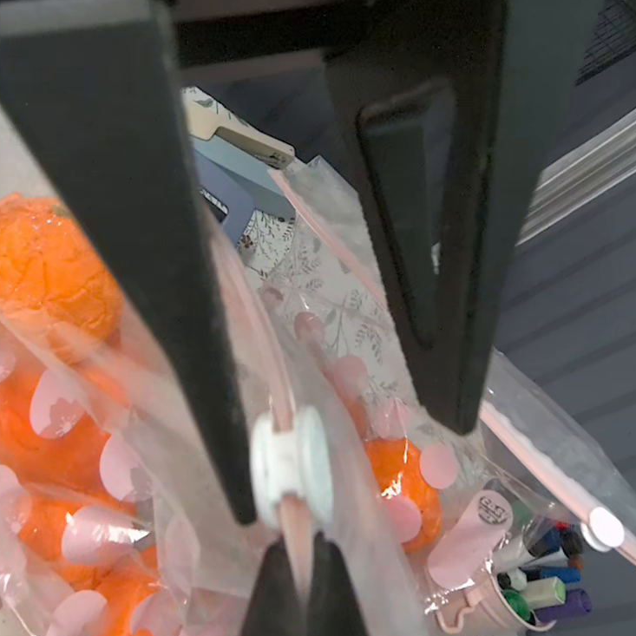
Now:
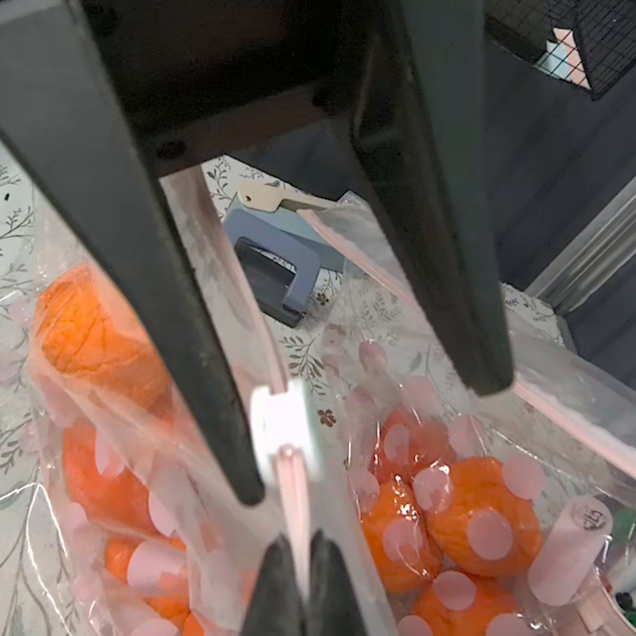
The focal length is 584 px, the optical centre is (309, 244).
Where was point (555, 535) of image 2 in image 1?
[460, 526]
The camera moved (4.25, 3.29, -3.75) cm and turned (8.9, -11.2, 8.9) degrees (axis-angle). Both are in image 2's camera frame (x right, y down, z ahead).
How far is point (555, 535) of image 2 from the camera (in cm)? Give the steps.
Same point in image 1: (460, 526)
Lens distortion: small, but non-square pixels can throw off triangulation
Estimated depth ~ 35.0 cm
